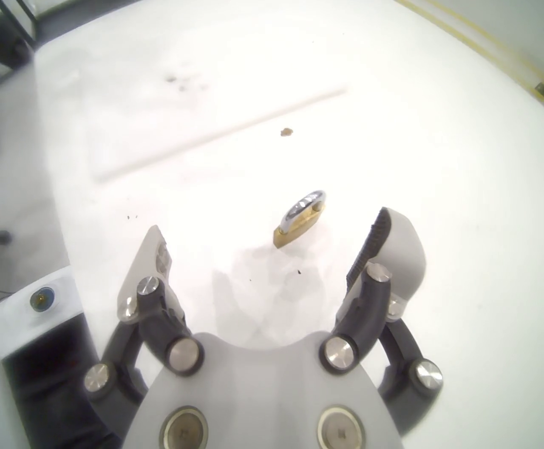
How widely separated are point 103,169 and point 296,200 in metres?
0.20

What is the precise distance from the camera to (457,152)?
210 millimetres

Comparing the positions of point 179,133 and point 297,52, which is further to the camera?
point 297,52

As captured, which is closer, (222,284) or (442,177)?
(222,284)

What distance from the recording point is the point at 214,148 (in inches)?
8.48

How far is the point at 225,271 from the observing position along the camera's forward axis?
172 mm

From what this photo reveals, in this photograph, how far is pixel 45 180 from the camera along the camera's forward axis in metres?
0.20

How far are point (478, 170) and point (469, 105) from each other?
0.10 m

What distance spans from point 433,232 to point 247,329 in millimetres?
184

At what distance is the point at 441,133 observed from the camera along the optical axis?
0.720 feet

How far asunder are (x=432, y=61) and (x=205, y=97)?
1.036ft

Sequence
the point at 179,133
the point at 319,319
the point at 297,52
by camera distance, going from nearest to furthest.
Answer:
the point at 319,319 → the point at 179,133 → the point at 297,52

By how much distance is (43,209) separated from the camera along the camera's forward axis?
0.19 metres

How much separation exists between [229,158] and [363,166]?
0.14m

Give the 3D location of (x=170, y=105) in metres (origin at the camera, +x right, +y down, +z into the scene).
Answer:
(-0.114, -0.129, 0.237)

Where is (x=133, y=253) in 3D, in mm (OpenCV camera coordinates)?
(-118, 34, 177)

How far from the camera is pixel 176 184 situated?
0.20 meters

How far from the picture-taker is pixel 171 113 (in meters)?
0.23

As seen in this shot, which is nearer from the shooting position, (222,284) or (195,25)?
(222,284)

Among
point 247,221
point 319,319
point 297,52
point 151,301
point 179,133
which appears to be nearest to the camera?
point 151,301

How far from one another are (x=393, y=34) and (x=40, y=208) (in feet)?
1.67

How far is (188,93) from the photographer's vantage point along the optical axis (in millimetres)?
244

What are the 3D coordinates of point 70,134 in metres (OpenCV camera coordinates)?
(-0.228, -0.093, 0.224)
